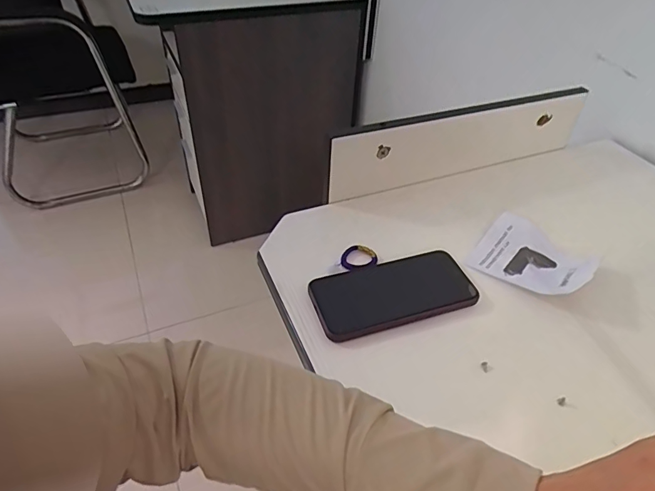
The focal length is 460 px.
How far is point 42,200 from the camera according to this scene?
171.2 centimetres

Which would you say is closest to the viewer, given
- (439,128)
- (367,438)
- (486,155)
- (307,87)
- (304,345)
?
(367,438)

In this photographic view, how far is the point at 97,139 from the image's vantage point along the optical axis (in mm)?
1932

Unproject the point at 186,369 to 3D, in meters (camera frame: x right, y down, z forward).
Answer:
(-0.088, 0.077, 0.285)

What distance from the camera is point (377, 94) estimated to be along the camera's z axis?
1.452 metres

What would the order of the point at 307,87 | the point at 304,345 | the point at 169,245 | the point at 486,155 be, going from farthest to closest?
the point at 169,245
the point at 307,87
the point at 486,155
the point at 304,345

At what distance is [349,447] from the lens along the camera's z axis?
0.817 ft

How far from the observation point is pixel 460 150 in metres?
0.616

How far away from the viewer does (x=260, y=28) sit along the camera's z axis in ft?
3.423

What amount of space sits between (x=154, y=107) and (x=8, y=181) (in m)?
0.750

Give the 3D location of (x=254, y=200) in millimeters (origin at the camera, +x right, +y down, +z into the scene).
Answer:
(-271, -168, 1700)

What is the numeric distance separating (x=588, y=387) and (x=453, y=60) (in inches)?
47.20

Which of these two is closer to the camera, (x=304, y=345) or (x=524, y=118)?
(x=304, y=345)

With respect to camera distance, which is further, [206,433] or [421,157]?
[421,157]

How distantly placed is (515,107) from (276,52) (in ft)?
2.454

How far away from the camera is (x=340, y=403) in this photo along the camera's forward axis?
271 millimetres

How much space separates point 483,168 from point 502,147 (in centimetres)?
4.7

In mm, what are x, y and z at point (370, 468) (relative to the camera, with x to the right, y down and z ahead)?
(23, 117, 241)

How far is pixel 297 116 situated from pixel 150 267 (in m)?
0.863

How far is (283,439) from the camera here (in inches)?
10.14

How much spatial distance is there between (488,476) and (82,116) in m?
2.137

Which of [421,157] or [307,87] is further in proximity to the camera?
[307,87]

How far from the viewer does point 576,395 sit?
1.287 ft
